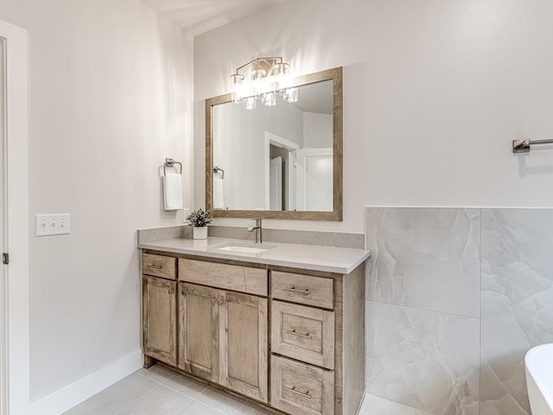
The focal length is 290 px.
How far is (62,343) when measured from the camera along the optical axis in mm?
1720

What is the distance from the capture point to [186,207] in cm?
255

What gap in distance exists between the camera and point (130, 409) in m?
1.72

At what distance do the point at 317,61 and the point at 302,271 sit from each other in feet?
4.74

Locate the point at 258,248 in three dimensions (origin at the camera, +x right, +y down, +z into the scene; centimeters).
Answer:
(-13, 29, 211)

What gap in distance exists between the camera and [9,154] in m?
1.48

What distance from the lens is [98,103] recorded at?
1884 millimetres

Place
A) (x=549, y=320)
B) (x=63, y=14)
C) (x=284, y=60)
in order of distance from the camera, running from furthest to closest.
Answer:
(x=284, y=60), (x=63, y=14), (x=549, y=320)

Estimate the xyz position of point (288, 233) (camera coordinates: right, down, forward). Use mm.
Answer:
(87, 192, 2161)

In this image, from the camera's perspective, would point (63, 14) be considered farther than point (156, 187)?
No

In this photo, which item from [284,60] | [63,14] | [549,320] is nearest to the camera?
[549,320]

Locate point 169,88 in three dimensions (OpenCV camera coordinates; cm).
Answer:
(-88, -98, 238)

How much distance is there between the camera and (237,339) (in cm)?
172

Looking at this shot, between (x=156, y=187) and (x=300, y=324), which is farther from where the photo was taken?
(x=156, y=187)

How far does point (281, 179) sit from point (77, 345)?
5.58 ft

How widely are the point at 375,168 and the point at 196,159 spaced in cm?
154

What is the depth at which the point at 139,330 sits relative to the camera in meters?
2.17

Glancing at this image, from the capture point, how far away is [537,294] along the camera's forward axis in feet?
4.80

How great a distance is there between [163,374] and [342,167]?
192 centimetres

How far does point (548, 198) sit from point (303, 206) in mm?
1311

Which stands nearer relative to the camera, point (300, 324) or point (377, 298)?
point (300, 324)

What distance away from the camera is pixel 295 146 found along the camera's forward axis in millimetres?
2124

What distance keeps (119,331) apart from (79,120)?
1.43 metres
